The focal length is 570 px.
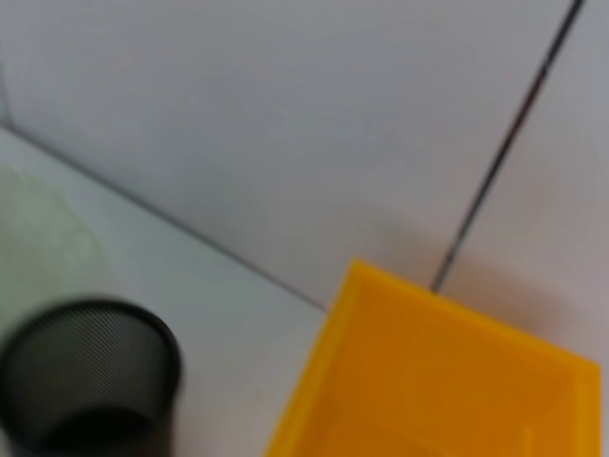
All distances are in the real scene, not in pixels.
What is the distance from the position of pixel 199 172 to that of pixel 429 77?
19.3 centimetres

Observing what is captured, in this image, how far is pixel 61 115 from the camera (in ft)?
1.540

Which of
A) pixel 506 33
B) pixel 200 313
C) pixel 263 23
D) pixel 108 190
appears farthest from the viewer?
pixel 108 190

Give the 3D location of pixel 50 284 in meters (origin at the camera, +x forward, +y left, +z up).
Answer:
(0.400, 0.179, -0.037)

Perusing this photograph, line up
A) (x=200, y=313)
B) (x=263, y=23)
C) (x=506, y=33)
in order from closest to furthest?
1. (x=506, y=33)
2. (x=263, y=23)
3. (x=200, y=313)

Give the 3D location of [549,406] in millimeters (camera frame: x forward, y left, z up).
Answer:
(326, -134, -99)

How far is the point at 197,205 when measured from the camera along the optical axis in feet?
1.467

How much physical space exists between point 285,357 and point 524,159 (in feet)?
0.681

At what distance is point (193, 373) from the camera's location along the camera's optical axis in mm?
382

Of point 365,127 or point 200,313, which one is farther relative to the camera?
point 200,313

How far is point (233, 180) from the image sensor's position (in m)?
0.414

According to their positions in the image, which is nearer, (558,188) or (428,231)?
(558,188)

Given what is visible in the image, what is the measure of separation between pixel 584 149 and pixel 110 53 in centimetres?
31.0

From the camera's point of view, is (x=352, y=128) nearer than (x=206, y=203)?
Yes

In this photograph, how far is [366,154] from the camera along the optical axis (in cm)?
34.8

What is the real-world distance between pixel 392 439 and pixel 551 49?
0.251m

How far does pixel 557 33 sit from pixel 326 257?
21.0 centimetres

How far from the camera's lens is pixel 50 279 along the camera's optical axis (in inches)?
15.85

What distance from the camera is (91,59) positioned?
41.7 centimetres

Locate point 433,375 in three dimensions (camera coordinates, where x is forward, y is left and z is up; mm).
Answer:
(347, -73, -87)

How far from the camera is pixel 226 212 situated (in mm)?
437

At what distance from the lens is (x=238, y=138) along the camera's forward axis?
1.277 ft

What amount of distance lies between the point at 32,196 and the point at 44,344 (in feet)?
0.673
